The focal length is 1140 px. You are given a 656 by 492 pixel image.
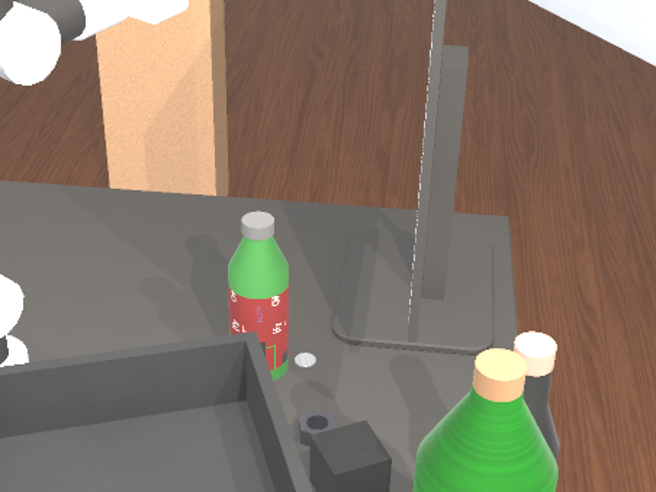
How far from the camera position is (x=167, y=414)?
3.523 feet

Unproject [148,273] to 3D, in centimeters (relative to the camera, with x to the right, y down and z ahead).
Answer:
(-20.0, 3.1, 127.6)

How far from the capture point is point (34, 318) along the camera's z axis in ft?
3.939

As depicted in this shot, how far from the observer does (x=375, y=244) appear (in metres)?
1.321

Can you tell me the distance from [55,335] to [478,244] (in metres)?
0.488

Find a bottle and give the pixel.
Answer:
(260,290)

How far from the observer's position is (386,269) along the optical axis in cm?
127.8

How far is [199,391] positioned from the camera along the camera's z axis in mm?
1072

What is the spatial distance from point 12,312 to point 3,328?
0.054 feet

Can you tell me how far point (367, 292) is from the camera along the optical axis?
1239 mm

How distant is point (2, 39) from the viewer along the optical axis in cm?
91.6

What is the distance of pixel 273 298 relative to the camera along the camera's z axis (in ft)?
3.508

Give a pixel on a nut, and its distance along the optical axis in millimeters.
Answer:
[314,424], 1062 millimeters

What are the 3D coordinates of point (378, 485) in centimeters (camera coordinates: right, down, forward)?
(4.3, 20.5, 96.9)

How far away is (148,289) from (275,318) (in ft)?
0.731
